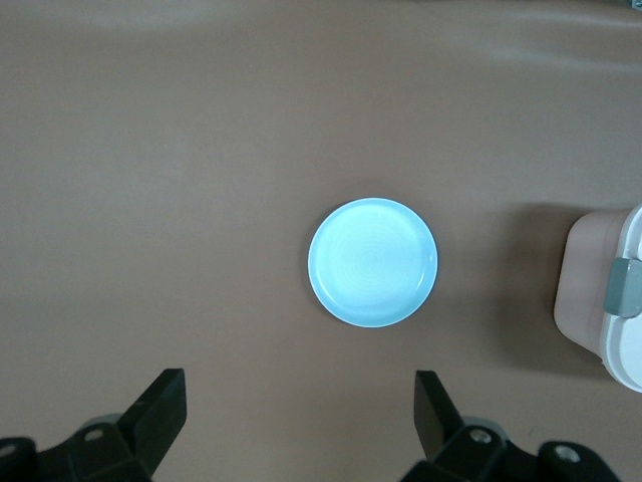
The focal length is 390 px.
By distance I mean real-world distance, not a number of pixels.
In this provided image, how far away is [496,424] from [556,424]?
0.097 metres

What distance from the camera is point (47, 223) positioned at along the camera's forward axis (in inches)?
21.72

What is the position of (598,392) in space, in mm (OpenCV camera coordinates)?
(430, 230, 604)

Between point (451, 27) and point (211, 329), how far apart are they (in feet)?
1.844

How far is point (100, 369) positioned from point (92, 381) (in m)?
0.022

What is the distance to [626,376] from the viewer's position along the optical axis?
1.444ft

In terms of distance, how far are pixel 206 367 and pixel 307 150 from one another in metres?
0.352

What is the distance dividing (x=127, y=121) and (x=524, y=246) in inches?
23.90

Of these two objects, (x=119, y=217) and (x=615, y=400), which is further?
(x=615, y=400)

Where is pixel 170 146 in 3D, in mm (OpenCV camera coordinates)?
(-220, -141, 551)

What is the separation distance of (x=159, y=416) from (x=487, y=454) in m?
0.100

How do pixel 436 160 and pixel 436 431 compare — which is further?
pixel 436 160

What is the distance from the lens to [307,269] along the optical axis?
57.3cm

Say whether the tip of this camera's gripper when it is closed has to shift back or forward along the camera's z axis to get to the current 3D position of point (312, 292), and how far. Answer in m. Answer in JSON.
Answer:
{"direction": "forward", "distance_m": 0.411}

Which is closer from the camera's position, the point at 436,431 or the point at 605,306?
the point at 436,431

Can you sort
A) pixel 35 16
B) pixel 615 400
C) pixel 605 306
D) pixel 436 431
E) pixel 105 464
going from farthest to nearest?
pixel 615 400
pixel 35 16
pixel 605 306
pixel 436 431
pixel 105 464

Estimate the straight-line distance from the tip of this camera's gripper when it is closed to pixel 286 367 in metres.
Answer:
0.436

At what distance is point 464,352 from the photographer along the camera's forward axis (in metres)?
0.591

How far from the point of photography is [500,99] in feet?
1.858

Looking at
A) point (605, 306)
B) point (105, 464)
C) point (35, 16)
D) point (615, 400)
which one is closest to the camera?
point (105, 464)

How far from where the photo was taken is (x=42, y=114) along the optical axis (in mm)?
541

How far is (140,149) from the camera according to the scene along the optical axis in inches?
21.65

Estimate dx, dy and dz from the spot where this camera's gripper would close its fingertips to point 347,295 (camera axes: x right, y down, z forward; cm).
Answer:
(4.5, 1.2, 40.8)

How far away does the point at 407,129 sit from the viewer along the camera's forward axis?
56.4cm

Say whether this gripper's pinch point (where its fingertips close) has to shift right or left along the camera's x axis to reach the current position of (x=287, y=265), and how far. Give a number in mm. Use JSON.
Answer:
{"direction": "left", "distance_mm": 44}

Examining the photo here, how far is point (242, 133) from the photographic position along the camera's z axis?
0.554 metres

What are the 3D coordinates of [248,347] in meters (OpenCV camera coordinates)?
(-0.113, 0.152, 0.577)
